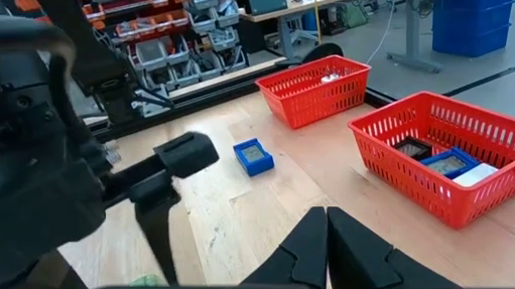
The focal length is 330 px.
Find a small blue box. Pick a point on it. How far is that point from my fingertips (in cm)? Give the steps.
Where the fingertips would meet: pixel (325, 219), depth: about 10.9 cm
Small blue box: pixel (256, 160), depth: about 40.1 cm
Ahead = object depth - fingertip depth = 40.1 - 10.9 = 29.2 cm
Right of the fingertips: about -5.6 cm
Down from the fingertips: about -2.2 cm
Distance = sqrt(ahead^2 + right^2 + down^2) = sqrt(29.2^2 + (-5.6)^2 + (-2.2)^2) = 29.8 cm
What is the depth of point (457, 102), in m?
0.337
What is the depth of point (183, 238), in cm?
33.2
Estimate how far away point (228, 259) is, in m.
0.297
